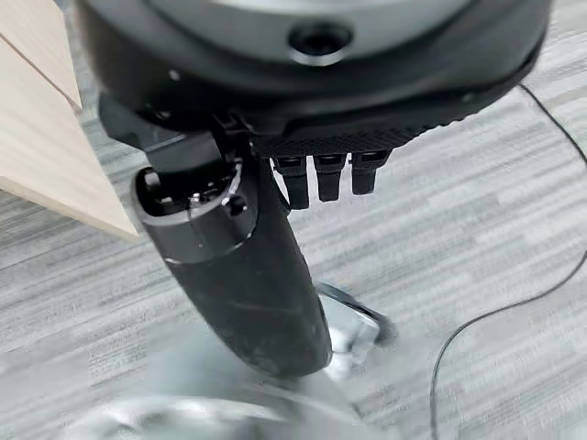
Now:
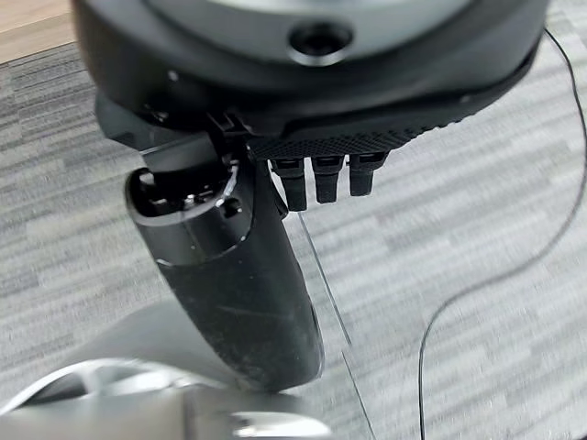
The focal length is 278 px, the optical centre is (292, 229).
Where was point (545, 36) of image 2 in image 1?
hidden
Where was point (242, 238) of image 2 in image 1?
on the gripper
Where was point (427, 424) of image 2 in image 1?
out of view
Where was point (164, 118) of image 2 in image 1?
on the gripper
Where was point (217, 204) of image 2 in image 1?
moved
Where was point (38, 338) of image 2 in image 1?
out of view
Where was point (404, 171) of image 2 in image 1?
[315, 237]
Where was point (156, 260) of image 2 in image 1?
on the gripper
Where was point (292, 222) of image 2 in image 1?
hidden
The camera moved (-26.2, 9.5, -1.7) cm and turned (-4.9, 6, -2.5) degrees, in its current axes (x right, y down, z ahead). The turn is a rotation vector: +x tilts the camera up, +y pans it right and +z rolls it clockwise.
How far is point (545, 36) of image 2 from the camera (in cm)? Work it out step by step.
Match in image 1: hidden, so can't triangulate
Estimated depth ≈ 70.2 cm
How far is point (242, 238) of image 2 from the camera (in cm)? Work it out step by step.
Match in image 1: it moves with the camera, so can't triangulate
Estimated depth ≈ 6.5 cm
